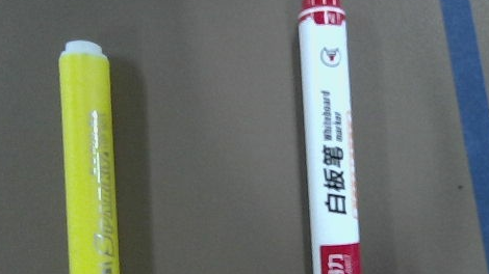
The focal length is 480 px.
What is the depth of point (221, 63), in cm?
16.9
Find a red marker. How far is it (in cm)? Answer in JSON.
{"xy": [324, 52], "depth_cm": 15.2}
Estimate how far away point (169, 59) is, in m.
0.17
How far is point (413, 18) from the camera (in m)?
0.17
